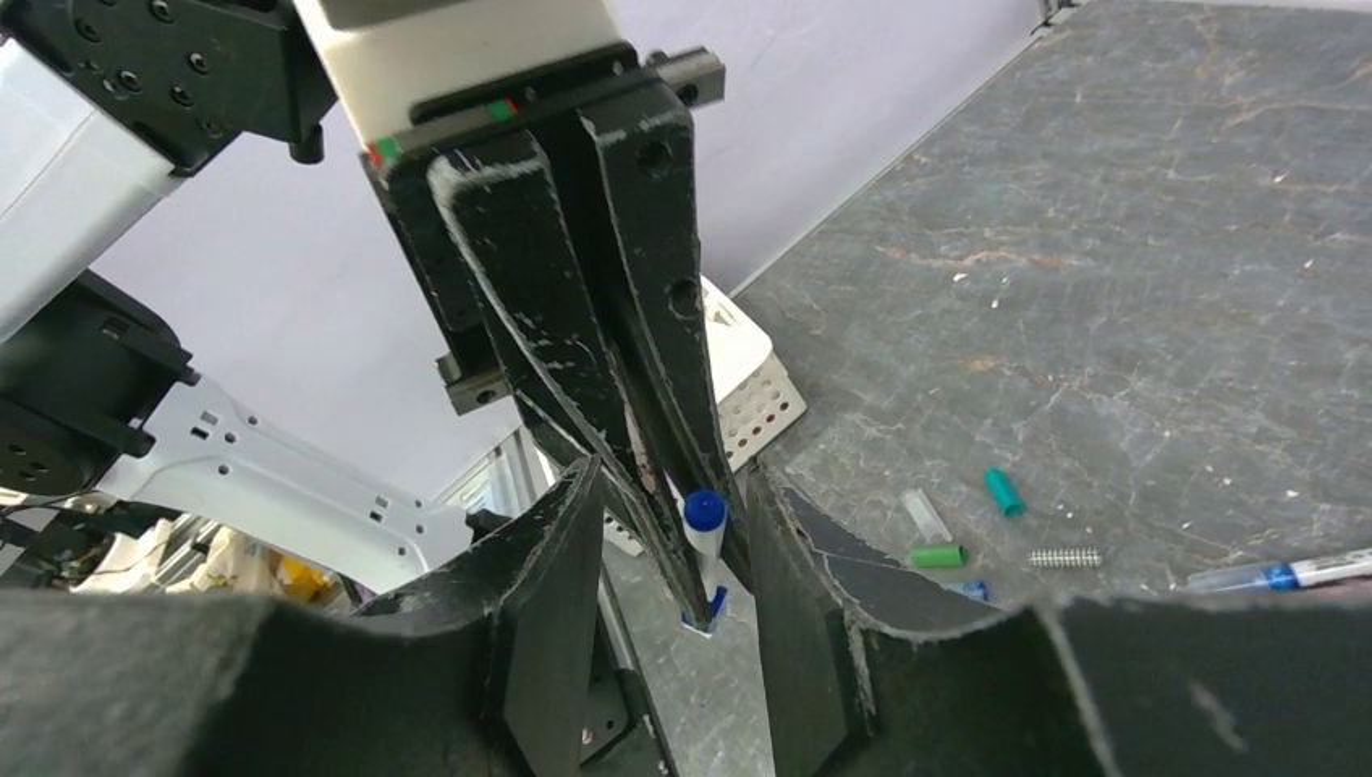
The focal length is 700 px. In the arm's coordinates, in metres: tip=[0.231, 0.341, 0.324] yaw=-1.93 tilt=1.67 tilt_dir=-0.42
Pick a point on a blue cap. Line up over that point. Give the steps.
Blue cap: pixel (707, 513)
Going straight down, the gripper lands at: (721, 514)
Offset right in the image ≈ -0.003 m
Offset up in the image ≈ 0.001 m
Image right, in the arm's axes = (cos(yaw), sin(yaw)) = (cos(-1.93), sin(-1.93)) = (-0.352, -0.936)
Image up, in the arm's axes = (-sin(yaw), cos(yaw)) = (0.936, -0.352)
Move = offset right × image right + offset up × image up = -0.003 × (-0.352, -0.936) + 0.001 × (0.936, -0.352) = (0.002, 0.002) m
New position = tip + move = (0.231, 0.341) + (0.002, 0.002) = (0.233, 0.343) m
Distance to move = √(0.002² + 0.002²) = 0.003 m
Lined up already (within 0.02 m)? 0.003 < 0.02, so yes
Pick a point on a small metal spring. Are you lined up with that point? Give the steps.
Small metal spring: pixel (1055, 557)
Going straight down, the gripper lands at: (721, 514)
Offset right in the image ≈ 0.058 m
Offset up in the image ≈ 0.118 m, ignoring height (the point only appears below the landing spot because of the viewpoint)
Image right, in the arm's axes = (cos(yaw), sin(yaw)) = (cos(-1.93), sin(-1.93)) = (-0.352, -0.936)
Image up, in the arm's axes = (-sin(yaw), cos(yaw)) = (0.936, -0.352)
Move = offset right × image right + offset up × image up = 0.058 × (-0.352, -0.936) + 0.118 × (0.936, -0.352) = (0.090, -0.096) m
New position = tip + move = (0.231, 0.341) + (0.090, -0.096) = (0.321, 0.245) m
Distance to move = √(0.090² + (-0.096)²) = 0.132 m
Lined up (within 0.02 m)? 0.132 ≥ 0.02, so no
